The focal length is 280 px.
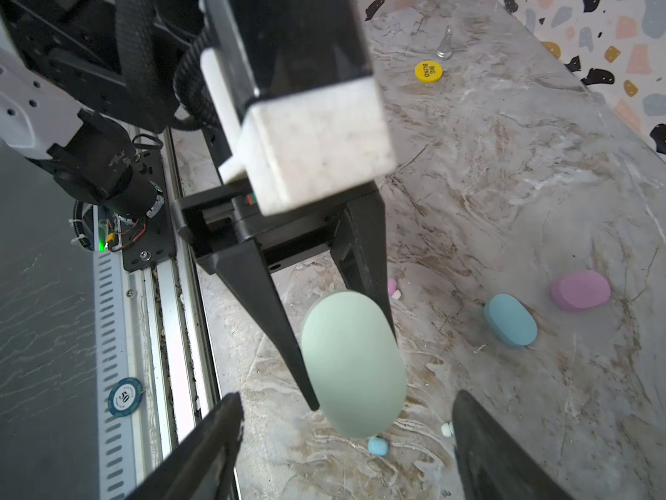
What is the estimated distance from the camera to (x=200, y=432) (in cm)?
7.6

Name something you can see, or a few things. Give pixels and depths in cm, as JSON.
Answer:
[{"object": "yellow chip", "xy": [429, 69], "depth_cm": 50.9}, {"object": "blue case", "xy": [510, 319], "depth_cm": 31.7}, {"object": "pink case", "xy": [581, 290], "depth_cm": 32.0}]

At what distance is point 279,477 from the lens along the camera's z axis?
0.306m

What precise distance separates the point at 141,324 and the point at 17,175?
14.82 inches

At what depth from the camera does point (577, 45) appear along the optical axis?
0.479 meters

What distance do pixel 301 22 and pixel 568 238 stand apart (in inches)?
18.07

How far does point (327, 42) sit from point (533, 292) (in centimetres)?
40.2

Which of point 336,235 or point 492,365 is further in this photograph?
point 492,365

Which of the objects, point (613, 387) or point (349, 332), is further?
point (613, 387)

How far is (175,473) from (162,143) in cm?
53.9

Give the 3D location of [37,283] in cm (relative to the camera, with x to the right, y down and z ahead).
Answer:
(-42.1, 4.4, 42.2)

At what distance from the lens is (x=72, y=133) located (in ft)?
1.016

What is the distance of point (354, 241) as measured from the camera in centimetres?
13.8

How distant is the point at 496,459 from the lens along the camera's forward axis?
65 millimetres

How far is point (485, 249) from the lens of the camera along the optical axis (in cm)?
37.6

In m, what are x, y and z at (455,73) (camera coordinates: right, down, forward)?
(0.229, -0.308, 0.506)

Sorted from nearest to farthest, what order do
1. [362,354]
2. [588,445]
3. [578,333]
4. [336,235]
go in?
1. [362,354]
2. [336,235]
3. [588,445]
4. [578,333]

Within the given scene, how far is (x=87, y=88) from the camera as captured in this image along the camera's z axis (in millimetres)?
165
